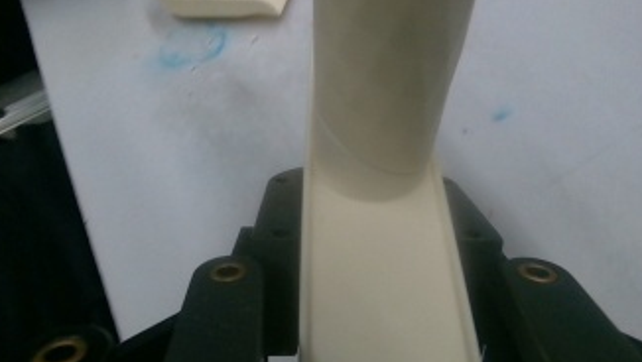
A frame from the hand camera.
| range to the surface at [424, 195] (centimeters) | 8.8 |
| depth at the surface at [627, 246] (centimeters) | 18.8 |
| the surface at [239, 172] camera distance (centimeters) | 24.0 |
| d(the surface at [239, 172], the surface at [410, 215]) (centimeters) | 16.8 |
